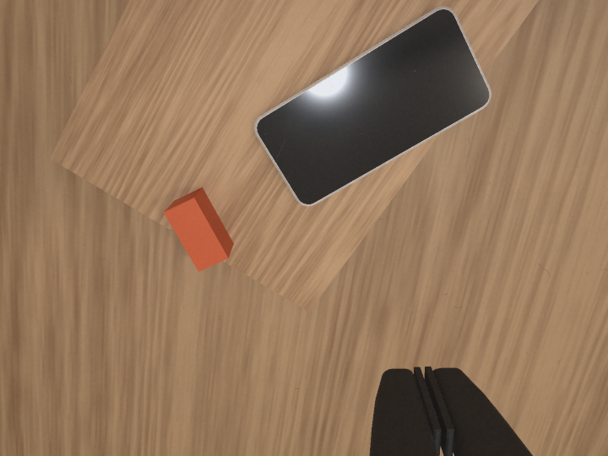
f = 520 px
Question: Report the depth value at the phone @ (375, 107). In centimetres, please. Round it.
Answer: 36 centimetres

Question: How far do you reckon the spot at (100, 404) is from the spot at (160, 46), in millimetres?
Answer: 304 millimetres

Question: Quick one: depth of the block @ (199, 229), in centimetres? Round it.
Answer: 36 centimetres

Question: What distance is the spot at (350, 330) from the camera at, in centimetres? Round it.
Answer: 43 centimetres

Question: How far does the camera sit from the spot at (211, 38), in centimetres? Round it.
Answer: 35 centimetres

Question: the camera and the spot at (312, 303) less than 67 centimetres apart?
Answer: Yes

